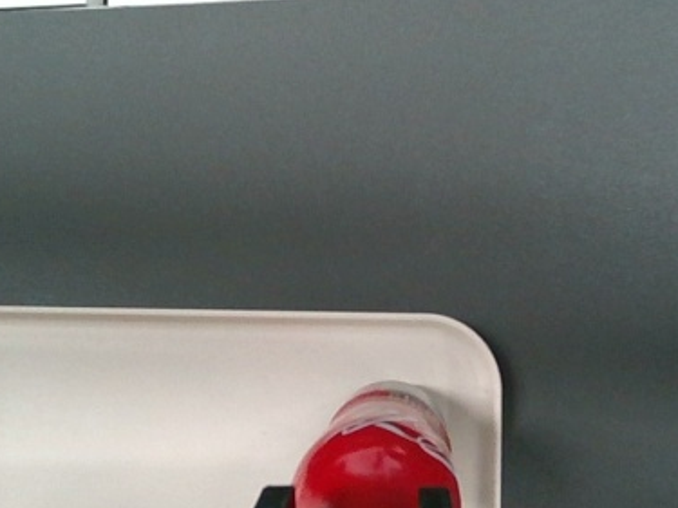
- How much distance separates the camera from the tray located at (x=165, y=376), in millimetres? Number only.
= 344
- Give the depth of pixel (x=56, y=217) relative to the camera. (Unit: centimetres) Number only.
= 36.6
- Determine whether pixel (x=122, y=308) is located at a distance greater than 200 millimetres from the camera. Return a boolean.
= true
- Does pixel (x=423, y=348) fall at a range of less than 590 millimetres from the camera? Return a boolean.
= true
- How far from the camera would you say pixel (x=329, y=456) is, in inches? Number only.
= 6.9
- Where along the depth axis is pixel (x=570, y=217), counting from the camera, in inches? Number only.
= 13.0
